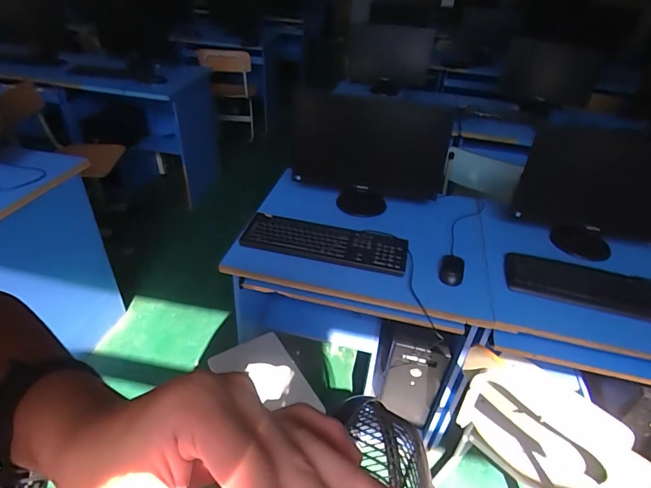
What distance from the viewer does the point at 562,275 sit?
117.8cm

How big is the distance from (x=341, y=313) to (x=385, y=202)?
0.50 m

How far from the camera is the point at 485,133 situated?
88.76 inches

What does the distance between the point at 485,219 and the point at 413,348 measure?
0.51 meters

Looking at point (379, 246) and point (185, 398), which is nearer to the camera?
point (185, 398)

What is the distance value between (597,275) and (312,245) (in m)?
0.83

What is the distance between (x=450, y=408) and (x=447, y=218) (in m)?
0.64

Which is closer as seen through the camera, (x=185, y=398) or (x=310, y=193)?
(x=185, y=398)

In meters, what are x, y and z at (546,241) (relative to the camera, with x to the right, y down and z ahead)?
(0.742, -0.010, 1.355)

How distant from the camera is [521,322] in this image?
103.1 cm

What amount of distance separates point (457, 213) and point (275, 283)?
69.9 centimetres

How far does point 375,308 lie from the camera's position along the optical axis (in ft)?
3.61

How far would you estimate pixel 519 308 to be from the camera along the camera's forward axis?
1052 millimetres

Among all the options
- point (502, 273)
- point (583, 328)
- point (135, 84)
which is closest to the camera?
point (583, 328)

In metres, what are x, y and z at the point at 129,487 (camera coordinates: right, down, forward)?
(-0.080, 0.099, 0.165)

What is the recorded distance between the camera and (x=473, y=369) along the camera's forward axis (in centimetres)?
95.7

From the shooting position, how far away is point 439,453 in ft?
4.92

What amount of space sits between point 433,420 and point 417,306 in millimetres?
582

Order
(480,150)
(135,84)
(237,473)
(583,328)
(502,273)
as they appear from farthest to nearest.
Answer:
1. (135,84)
2. (480,150)
3. (502,273)
4. (583,328)
5. (237,473)

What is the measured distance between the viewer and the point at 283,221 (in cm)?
123.9

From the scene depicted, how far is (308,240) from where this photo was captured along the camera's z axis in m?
1.18

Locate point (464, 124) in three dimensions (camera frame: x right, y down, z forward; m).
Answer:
(0.779, -0.666, 2.260)

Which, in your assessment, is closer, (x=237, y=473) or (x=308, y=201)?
(x=237, y=473)
